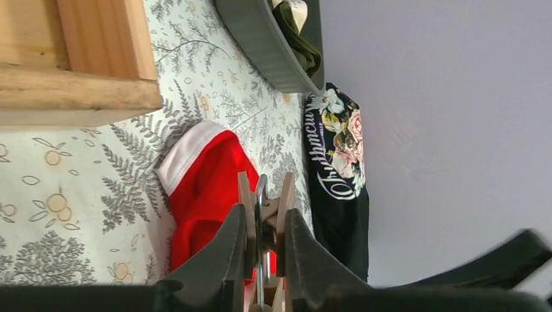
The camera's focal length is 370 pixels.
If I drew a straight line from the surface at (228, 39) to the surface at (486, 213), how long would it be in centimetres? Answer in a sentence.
Measured in 3D, the distance from the surface at (228, 39) to the surface at (486, 213) is 60.9 centimetres.
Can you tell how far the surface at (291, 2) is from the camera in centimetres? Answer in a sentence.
The camera sees the surface at (291, 2) at a depth of 54.8 centimetres.
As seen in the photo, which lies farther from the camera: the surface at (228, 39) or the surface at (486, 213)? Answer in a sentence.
Comparing the surface at (486, 213) and the surface at (228, 39), the more distant object is the surface at (486, 213).
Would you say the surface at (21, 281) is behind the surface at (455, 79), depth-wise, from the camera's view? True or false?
false
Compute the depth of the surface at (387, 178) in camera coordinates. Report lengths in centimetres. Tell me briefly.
The depth of the surface at (387, 178) is 76.5 centimetres.
